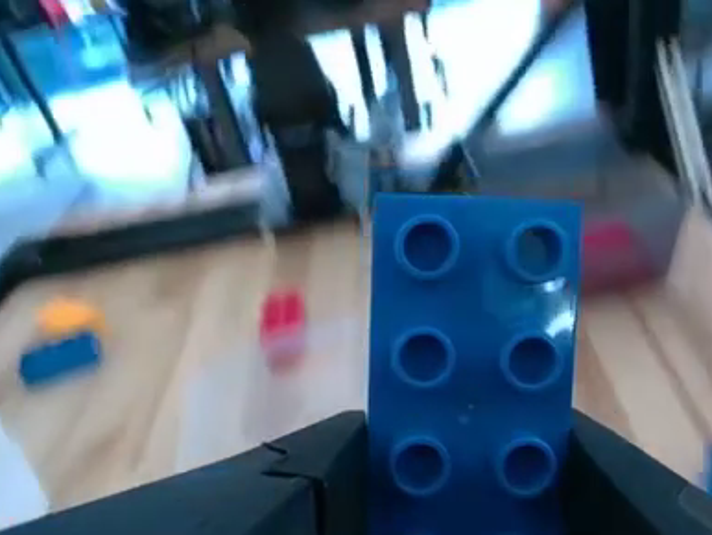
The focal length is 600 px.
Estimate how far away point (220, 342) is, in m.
0.526
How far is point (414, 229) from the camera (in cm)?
9.4
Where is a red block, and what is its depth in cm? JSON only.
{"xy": [284, 312], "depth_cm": 52.2}
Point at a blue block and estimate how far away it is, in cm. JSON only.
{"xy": [476, 257], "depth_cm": 9.4}
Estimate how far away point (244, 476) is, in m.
0.065
